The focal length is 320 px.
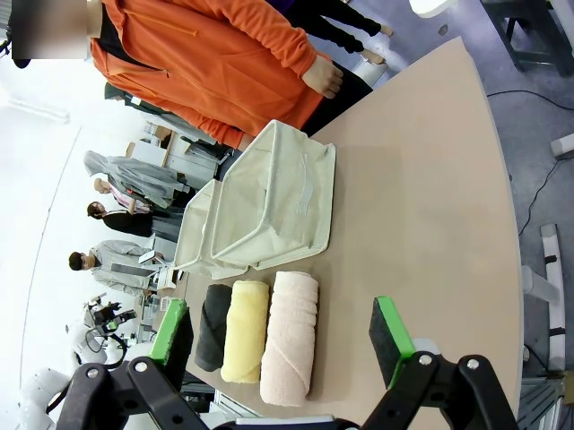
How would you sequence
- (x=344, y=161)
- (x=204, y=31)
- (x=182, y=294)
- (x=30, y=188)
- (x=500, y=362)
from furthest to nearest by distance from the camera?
(x=30, y=188), (x=182, y=294), (x=204, y=31), (x=344, y=161), (x=500, y=362)

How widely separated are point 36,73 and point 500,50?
547.0 centimetres

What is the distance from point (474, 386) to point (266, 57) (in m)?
0.80

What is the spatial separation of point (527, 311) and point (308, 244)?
90.5cm

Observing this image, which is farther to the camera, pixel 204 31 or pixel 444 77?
pixel 204 31

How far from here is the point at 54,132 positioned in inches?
171.12

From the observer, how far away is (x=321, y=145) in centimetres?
61.1

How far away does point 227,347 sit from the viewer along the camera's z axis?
2.041ft

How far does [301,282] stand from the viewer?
0.51m

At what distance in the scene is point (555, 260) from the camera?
819 mm

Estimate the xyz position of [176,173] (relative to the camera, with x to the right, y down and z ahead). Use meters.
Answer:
(-0.960, -0.419, 2.675)

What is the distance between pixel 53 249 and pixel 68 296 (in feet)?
2.52

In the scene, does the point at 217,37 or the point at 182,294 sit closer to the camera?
the point at 217,37

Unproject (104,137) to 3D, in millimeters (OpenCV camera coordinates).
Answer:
(-3163, -1460, 4876)

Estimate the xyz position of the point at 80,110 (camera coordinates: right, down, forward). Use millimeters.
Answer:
(-3262, -1753, 4177)

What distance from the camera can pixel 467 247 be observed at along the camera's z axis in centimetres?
32.8

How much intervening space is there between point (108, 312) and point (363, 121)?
100.9 centimetres

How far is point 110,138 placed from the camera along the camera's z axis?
4.75 metres

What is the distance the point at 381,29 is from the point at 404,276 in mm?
2126

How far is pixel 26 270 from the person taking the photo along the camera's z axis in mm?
3729

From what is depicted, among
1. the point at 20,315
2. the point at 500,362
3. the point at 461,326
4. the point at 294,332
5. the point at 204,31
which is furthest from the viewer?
the point at 20,315

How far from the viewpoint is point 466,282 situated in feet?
1.04

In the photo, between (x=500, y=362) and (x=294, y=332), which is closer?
(x=500, y=362)
